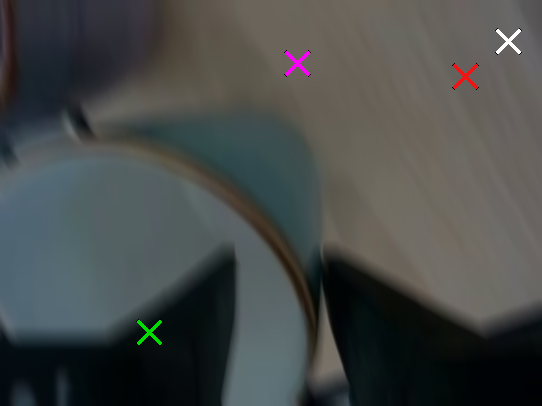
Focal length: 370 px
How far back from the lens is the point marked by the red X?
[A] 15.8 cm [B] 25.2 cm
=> [A] 15.8 cm
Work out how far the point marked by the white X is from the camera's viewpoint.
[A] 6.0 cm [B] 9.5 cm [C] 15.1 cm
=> [C] 15.1 cm
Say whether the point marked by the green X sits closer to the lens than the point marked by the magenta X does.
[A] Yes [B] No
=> [A] Yes
